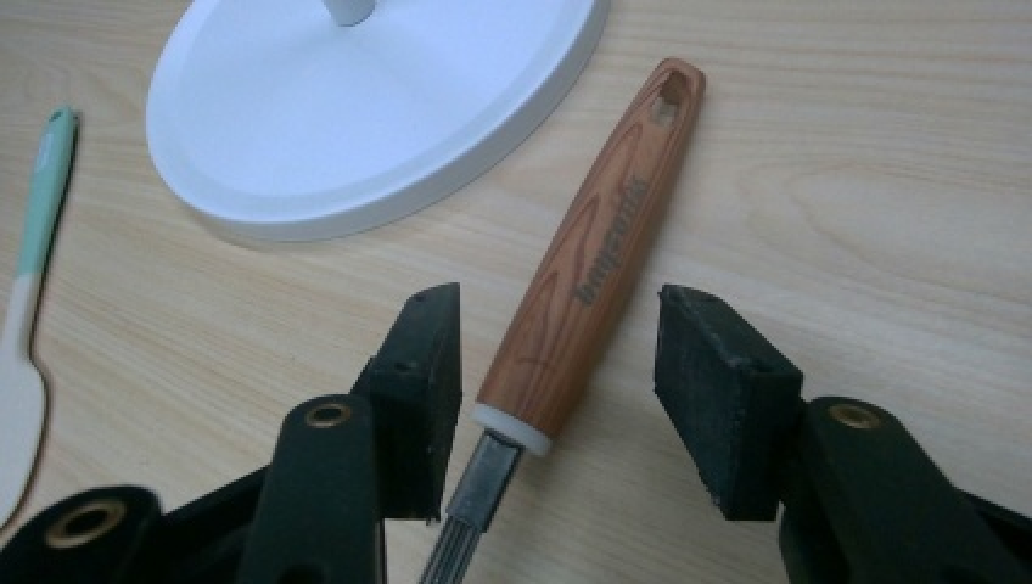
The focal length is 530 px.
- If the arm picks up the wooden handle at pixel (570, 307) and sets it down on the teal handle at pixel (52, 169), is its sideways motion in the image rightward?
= no
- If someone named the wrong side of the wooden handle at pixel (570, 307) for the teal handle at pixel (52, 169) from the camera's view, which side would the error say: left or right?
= right
